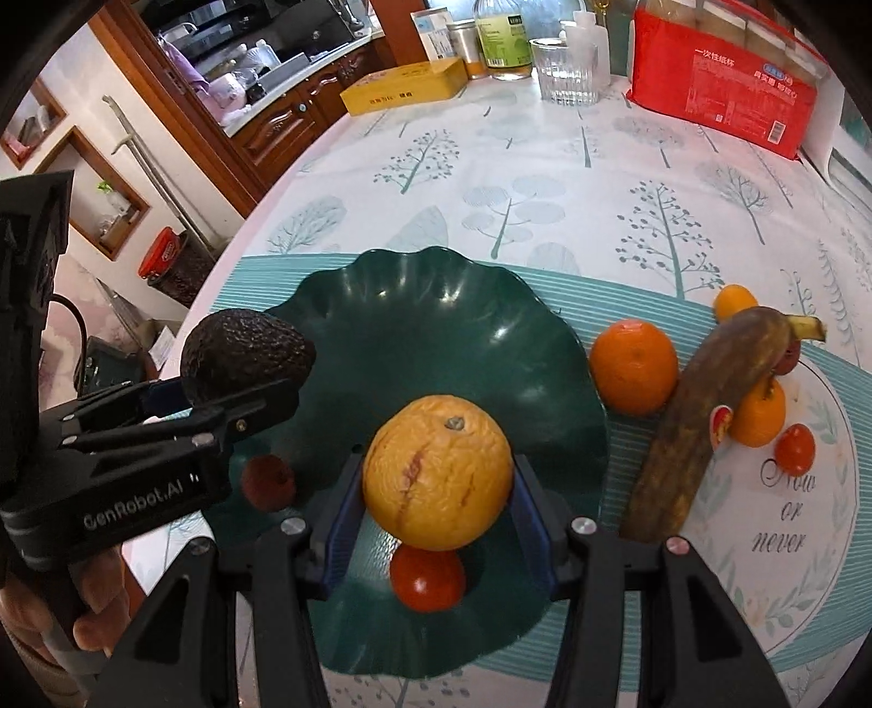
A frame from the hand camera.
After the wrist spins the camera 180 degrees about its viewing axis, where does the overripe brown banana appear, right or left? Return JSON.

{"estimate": "left"}

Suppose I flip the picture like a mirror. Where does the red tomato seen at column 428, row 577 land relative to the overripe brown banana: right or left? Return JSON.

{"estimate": "right"}

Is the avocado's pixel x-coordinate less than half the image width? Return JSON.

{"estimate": "yes"}

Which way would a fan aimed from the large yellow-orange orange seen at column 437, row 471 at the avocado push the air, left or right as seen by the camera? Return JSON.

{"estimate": "left"}

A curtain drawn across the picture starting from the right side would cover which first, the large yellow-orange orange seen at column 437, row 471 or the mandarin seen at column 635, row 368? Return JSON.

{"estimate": "the mandarin"}

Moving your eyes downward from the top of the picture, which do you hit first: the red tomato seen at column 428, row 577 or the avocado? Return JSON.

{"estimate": "the avocado"}

